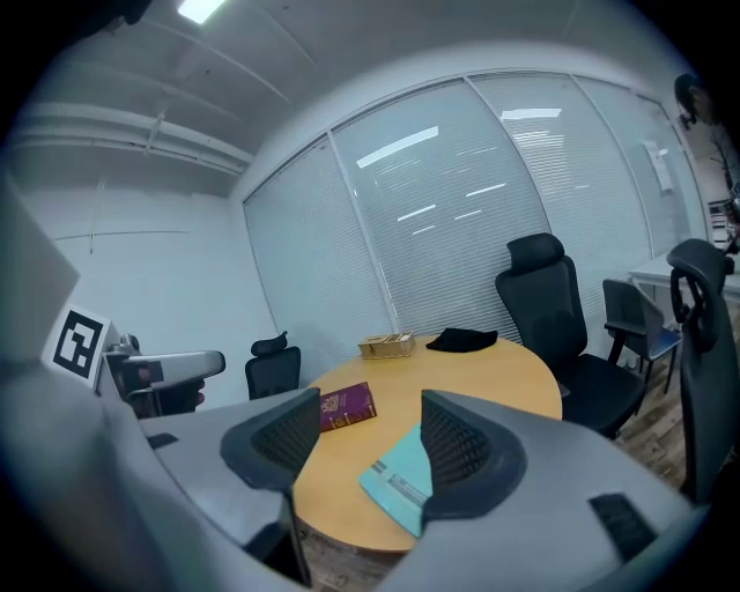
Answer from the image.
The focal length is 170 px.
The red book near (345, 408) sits 0.485 meters from the camera.
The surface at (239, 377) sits 1.116 meters from the camera.
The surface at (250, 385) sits 1.048 meters from the camera.
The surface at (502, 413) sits 0.062 meters from the camera.
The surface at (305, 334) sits 1.336 meters from the camera.
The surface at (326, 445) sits 0.390 meters from the camera.
